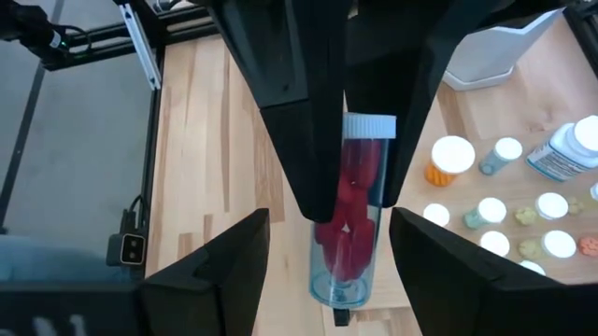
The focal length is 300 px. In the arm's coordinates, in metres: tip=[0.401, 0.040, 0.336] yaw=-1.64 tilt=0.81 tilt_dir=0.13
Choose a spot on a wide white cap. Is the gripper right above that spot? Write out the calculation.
Wide white cap: at (453, 152)
Going straight down, the gripper lands at: (331, 221)
Offset right in the image ≈ 0.116 m
Offset up in the image ≈ 0.131 m
Image right, in the arm's axes = (cos(yaw), sin(yaw)) = (cos(-1.64), sin(-1.64)) = (-0.069, -0.998)
Image up, in the arm's axes = (-sin(yaw), cos(yaw)) = (0.998, -0.069)
Move = offset right × image right + offset up × image up = 0.116 × (-0.069, -0.998) + 0.131 × (0.998, -0.069) = (0.123, -0.125) m
Target = tip + move = (0.401, 0.040) + (0.123, -0.125) = (0.524, -0.085) m
Distance to move = √(0.123² + (-0.125)²) = 0.175 m
Lined up (within 0.02 m)? 0.175 ≥ 0.02, so no
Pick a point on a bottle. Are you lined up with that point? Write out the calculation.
Bottle: at (565, 157)
Going straight down, the gripper lands at: (331, 221)
Offset right in the image ≈ 0.233 m
Offset up in the image ≈ 0.121 m
Image right, in the arm's axes = (cos(yaw), sin(yaw)) = (cos(-1.64), sin(-1.64)) = (-0.069, -0.998)
Image up, in the arm's axes = (-sin(yaw), cos(yaw)) = (0.998, -0.069)
Move = offset right × image right + offset up × image up = 0.233 × (-0.069, -0.998) + 0.121 × (0.998, -0.069) = (0.105, -0.241) m
Target = tip + move = (0.401, 0.040) + (0.105, -0.241) = (0.506, -0.201) m
Distance to move = √(0.105² + (-0.241)²) = 0.263 m
Lined up (within 0.02 m)? 0.263 ≥ 0.02, so no
